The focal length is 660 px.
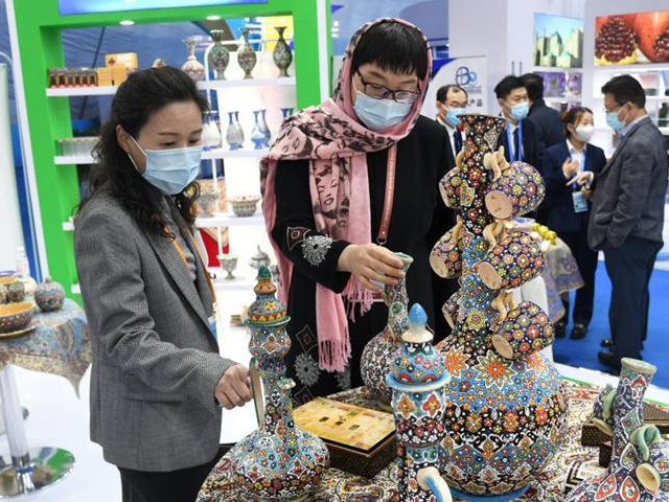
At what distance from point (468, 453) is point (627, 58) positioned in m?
7.86

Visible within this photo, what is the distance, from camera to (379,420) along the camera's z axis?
1.40 m

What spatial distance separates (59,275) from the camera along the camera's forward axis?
210 inches

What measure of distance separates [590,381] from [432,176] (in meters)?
2.42

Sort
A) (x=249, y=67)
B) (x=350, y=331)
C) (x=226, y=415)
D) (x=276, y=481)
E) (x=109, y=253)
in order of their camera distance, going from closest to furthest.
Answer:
(x=276, y=481)
(x=109, y=253)
(x=350, y=331)
(x=226, y=415)
(x=249, y=67)

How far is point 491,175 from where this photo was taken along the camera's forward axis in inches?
46.9

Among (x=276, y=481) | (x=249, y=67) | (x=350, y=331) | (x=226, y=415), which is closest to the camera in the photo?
(x=276, y=481)

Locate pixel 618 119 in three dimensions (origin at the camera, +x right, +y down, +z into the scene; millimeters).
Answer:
(1745, -807, 4005)

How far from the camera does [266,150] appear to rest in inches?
188

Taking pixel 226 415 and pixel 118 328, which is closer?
pixel 118 328

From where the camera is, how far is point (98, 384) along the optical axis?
1588 millimetres

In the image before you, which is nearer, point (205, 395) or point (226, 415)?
point (205, 395)

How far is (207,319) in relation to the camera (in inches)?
64.0

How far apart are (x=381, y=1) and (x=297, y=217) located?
44.7 feet

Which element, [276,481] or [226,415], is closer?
[276,481]

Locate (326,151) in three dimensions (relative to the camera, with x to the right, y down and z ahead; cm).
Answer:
(-2, -26, 172)

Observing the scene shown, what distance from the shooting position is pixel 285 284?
188cm

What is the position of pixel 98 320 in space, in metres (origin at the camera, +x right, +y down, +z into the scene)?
(-0.51, 0.15, 1.47)

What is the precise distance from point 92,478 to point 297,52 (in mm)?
2993

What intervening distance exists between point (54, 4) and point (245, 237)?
2173 millimetres

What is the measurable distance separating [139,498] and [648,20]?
25.7ft

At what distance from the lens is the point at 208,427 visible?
161 cm

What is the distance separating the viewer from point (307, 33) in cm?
462
